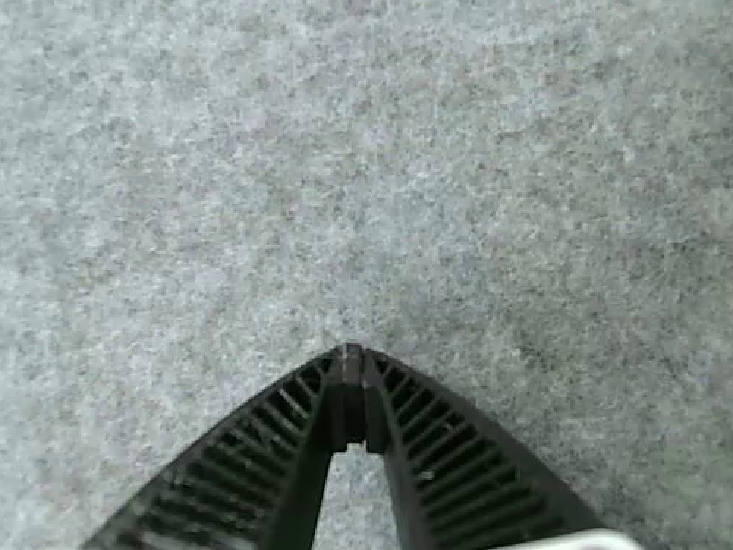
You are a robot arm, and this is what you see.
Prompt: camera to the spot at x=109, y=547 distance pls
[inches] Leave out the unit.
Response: 3.2

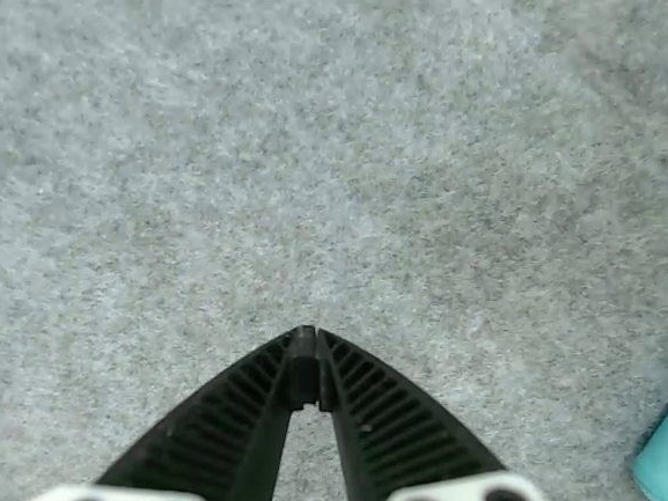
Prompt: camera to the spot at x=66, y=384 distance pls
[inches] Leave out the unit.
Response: 8.2

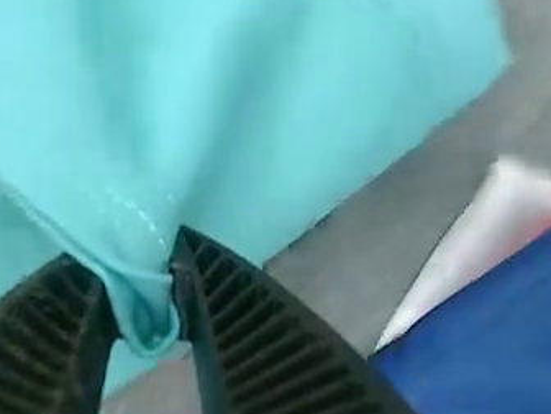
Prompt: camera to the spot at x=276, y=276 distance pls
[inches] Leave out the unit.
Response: 10.7

